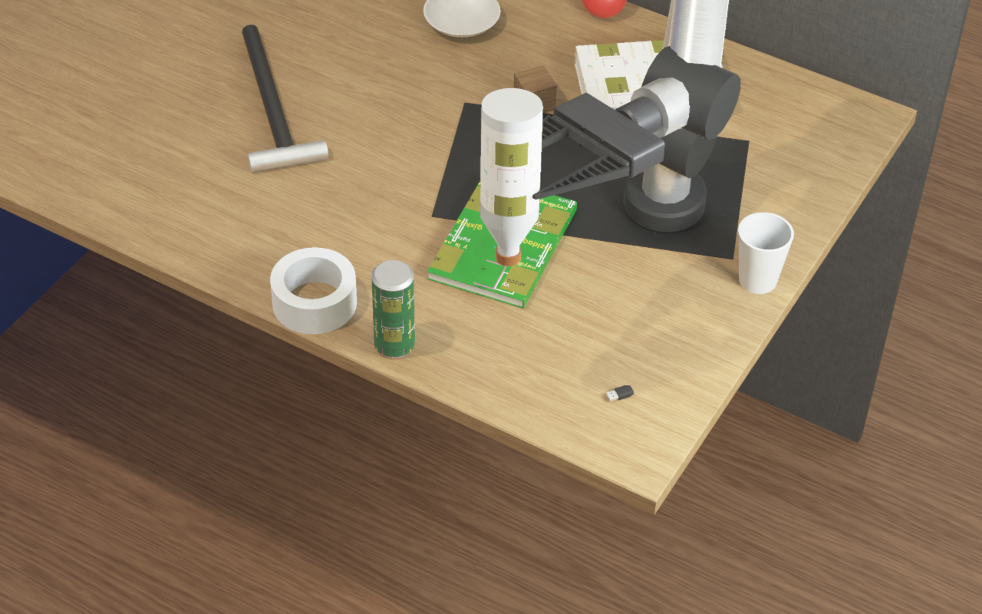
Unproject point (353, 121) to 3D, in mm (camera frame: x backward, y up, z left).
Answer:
(-2839, 268, 199)

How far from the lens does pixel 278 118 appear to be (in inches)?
110.35

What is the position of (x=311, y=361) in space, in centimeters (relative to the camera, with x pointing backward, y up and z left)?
(-368.8, -10.3, 33.7)

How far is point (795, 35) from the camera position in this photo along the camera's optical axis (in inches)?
119.71

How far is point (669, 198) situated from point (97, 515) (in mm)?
1308

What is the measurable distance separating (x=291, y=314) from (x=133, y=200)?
0.338m

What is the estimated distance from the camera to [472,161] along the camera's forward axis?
2.785m

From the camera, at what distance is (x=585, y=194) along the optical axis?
2.743m

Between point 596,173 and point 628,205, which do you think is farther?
point 628,205

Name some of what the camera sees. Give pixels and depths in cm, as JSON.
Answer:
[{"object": "cup", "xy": [762, 250], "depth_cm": 254.8}, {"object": "bottle", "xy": [510, 168], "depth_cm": 219.8}]

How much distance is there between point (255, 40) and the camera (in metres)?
2.920

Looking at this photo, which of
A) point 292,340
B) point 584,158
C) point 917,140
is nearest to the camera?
point 292,340

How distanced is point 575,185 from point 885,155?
73.6cm

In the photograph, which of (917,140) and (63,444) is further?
(63,444)

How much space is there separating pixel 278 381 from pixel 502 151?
61.30 inches

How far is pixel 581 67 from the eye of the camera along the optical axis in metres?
2.874

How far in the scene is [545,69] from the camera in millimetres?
2851

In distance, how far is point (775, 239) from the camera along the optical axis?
261.3 centimetres
